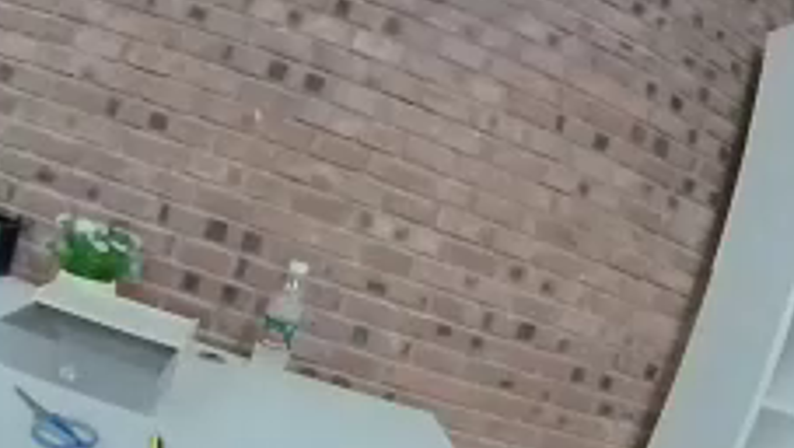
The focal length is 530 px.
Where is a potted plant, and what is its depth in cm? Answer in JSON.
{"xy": [96, 250], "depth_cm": 91.1}
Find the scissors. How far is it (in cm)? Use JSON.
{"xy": [64, 439], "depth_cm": 51.9}
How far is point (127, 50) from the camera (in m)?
1.010
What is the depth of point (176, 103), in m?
1.031
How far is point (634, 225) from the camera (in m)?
1.171
